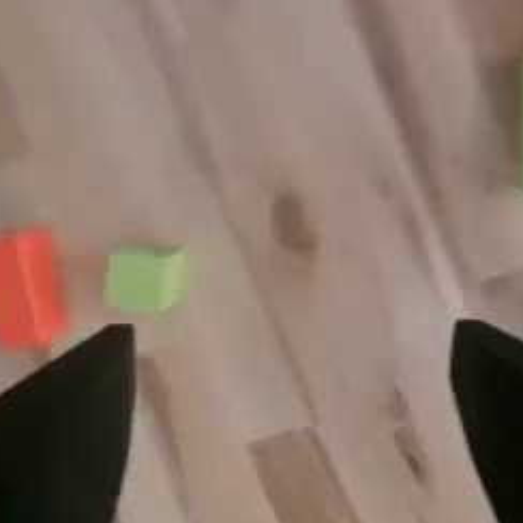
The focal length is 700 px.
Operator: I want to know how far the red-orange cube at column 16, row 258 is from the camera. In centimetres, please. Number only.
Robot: 36.5
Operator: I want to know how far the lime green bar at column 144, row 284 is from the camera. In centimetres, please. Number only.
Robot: 34.7
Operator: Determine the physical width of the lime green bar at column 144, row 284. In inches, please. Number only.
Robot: 1.5
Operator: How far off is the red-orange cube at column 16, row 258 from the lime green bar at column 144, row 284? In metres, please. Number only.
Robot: 0.073
